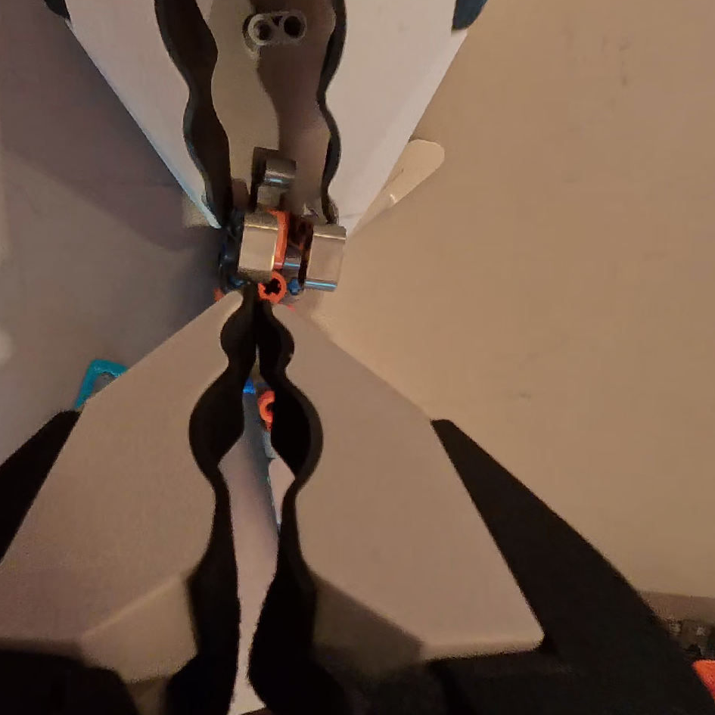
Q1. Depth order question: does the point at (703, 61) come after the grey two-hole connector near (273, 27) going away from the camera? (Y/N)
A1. Y.

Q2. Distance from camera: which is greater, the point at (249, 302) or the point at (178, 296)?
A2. The farther one is the point at (178, 296).

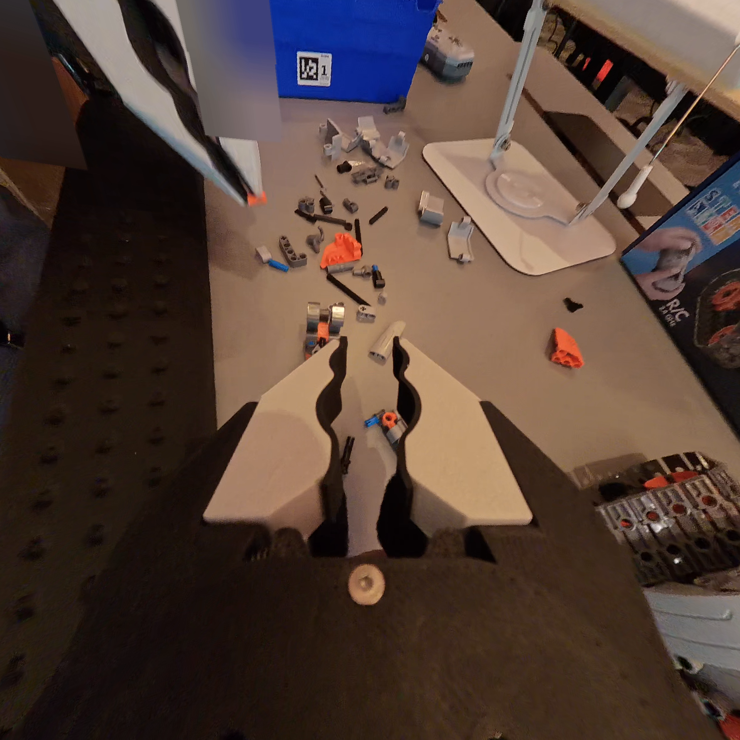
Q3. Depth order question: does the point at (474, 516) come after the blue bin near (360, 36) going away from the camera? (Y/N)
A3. N.

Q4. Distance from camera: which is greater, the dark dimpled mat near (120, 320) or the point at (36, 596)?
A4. The farther one is the dark dimpled mat near (120, 320).

